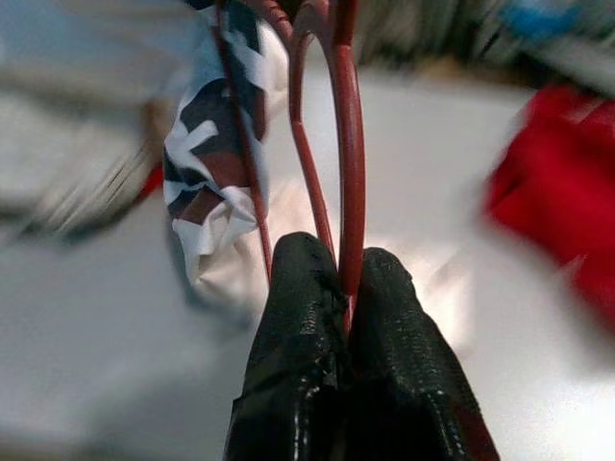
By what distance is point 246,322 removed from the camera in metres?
0.235

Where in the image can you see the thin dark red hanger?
(352,125)

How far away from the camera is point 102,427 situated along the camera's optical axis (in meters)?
0.183

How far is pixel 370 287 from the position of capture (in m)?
0.074

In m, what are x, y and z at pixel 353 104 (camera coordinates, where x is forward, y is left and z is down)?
(0.066, -0.008, -0.021)

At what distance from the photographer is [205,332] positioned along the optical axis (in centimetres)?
22.6

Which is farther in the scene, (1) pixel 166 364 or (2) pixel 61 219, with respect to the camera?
(2) pixel 61 219

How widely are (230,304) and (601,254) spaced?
0.261 meters

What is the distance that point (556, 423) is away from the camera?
8.23 inches

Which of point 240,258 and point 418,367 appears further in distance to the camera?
point 240,258

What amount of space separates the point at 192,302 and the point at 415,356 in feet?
0.666

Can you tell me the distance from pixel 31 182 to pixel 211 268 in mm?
126

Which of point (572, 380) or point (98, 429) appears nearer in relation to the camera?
point (98, 429)

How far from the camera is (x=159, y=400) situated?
0.637 feet

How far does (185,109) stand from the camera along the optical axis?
20.9 cm

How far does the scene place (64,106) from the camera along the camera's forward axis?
268 mm

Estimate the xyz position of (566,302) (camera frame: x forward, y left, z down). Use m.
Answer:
(0.282, -0.190, 0.054)

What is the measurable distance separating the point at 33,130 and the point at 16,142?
0.013 m
